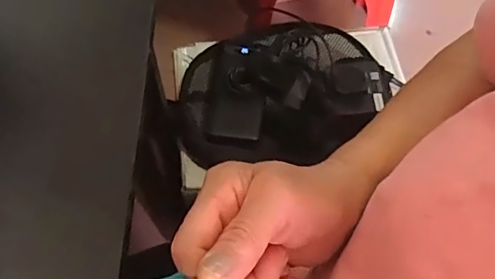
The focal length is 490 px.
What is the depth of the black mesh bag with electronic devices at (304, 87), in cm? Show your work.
Opposite edges: (179, 94), (402, 85)
Physical span ~ 29.4 cm
Span in pixels = sqrt((402 - 179)**2 + (94 - 85)**2) = 223 px
Distance = focal length * physical span / span in pixels = 490 * 29.4 / 223 = 64.6 cm
